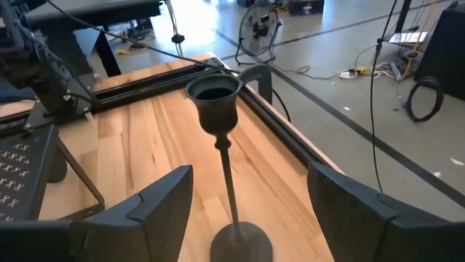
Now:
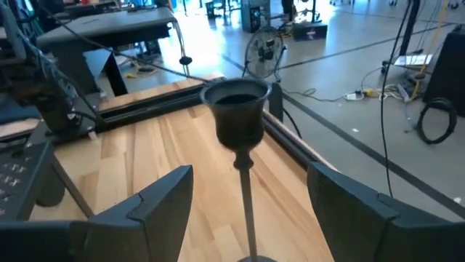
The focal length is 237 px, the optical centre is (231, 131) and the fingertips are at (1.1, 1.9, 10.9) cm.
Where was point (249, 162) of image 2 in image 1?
[228, 143]
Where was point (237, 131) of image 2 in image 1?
[215, 120]
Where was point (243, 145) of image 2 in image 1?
[221, 131]
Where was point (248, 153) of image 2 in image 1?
[226, 137]
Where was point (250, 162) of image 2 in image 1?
[228, 143]
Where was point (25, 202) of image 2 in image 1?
[38, 186]
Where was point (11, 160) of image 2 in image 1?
[22, 141]
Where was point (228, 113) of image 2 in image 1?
[207, 106]
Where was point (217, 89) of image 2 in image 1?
[198, 84]
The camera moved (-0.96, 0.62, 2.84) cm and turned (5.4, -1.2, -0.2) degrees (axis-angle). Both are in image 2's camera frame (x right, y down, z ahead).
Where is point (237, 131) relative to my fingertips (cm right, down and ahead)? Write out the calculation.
In image 1: (215, 120)
Lens distortion: small
Corrected for the turn = (215, 120) rotated by (-5.4, 1.2, 0.2) degrees = (220, 142)
Shift in x = 220 - 237 = -17 px
Pixels from centre = 220 - 231 = -11 px
Depth = (focal length * move right - pixels from centre * move ahead) / shift = (237 * (-0.96) - (-11) * 2.84) / (-17) = (-227.52 - (-31.24)) / (-17) = -196.28 / (-17) = 11.5 cm
Right of the camera = (x - centre x) * depth / focal length = (237 - 231) * 11.5 / 237 = 0.3 cm
Down from the camera = (y - centre y) * depth / focal length = (131 - 131) * 11.5 / 237 = 0.0 cm
From the fingertips = (right, down, depth) - fingertips = (0.3, 0.0, 11.5) - (1.1, 1.9, 10.9) = (-0.8, -1.9, 0.6) cm
Between the fingers? maybe
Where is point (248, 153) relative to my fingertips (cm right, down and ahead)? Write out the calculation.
In image 1: (226, 137)
Lens distortion: small
Corrected for the turn = (226, 137) rotated by (-5.4, 1.2, 0.2) degrees = (231, 159)
Shift in x = 231 - 248 = -17 px
Pixels from centre = 231 - 231 = 0 px
Depth = (focal length * move right - pixels from centre * move ahead) / shift = (237 * (-0.96) - 0 * 2.84) / (-17) = (-227.52 - 0) / (-17) = -227.52 / (-17) = 13.4 cm
Right of the camera = (x - centre x) * depth / focal length = (248 - 231) * 13.4 / 237 = 1.0 cm
Down from the camera = (y - centre y) * depth / focal length = (153 - 131) * 13.4 / 237 = 1.2 cm
From the fingertips = (right, down, depth) - fingertips = (1.0, 1.2, 13.4) - (1.1, 1.9, 10.9) = (-0.1, -0.7, 2.5) cm
Between the fingers? no
